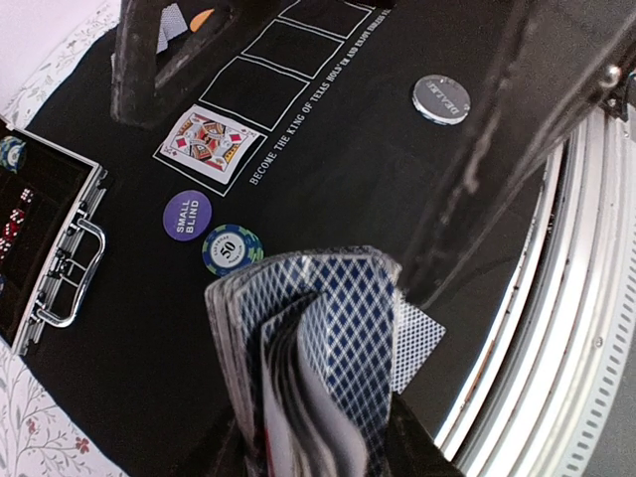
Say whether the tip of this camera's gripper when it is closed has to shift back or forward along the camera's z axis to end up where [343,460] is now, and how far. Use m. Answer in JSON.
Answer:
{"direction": "back", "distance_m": 0.029}

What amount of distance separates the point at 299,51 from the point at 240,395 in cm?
36.3

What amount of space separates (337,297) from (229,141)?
259mm

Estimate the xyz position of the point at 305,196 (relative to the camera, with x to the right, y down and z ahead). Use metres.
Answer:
(-0.008, -0.032, 0.284)

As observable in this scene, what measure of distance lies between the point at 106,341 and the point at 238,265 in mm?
149

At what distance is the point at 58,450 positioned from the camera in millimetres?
216

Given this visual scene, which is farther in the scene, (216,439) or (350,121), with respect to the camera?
(350,121)

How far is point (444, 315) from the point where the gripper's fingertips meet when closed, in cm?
18.5

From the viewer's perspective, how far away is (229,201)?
0.285 m

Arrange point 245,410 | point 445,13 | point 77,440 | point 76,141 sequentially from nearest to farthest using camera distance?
point 245,410, point 77,440, point 76,141, point 445,13

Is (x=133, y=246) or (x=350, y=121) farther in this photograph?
(x=350, y=121)

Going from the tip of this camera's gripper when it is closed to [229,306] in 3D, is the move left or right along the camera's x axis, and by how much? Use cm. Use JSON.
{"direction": "left", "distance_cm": 1.7}

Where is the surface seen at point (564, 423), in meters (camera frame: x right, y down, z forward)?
(0.221, 0.168, 0.211)

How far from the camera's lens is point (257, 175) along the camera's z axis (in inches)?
11.47

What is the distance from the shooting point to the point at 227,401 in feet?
0.770

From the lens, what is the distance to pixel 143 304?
0.259m

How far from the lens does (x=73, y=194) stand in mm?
256

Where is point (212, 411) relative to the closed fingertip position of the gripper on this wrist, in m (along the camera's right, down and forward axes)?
(-0.081, 0.087, 0.139)

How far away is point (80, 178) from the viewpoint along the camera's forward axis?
0.856 ft

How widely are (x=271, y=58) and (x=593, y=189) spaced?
0.381 meters

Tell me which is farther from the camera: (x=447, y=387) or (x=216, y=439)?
(x=447, y=387)

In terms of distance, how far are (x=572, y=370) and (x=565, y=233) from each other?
130 millimetres

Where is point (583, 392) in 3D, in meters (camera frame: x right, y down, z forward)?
(0.244, 0.143, 0.218)

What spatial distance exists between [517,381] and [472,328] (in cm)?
6.5

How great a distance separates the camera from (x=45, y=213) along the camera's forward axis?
280mm

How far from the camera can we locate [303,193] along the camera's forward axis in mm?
284

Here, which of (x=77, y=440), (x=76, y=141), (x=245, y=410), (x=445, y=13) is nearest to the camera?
(x=245, y=410)
